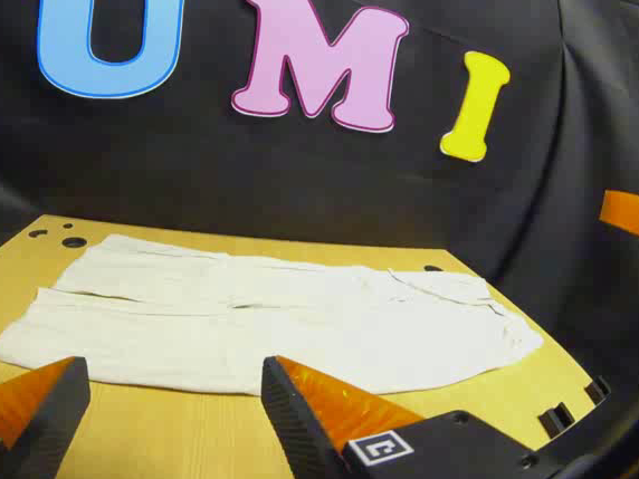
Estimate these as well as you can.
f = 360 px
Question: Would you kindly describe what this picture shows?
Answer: A gripper with orange and black fingers faces a white cloth garment laid on a pale wooden table, with a black backdrop behind it bearing large colourful letters.

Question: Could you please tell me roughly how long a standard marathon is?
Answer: A standard marathon is about 42.2 kilometres long.

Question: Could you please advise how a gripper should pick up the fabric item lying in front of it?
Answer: Pinch an edge gently and lift slowly.

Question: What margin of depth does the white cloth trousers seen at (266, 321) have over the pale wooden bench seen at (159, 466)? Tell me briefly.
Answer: That's about 293 millimeters.

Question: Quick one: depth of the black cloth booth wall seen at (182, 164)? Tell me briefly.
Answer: About 669 millimeters from the camera.

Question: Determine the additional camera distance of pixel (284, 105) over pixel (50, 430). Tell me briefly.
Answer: My estimate is 563 millimeters.

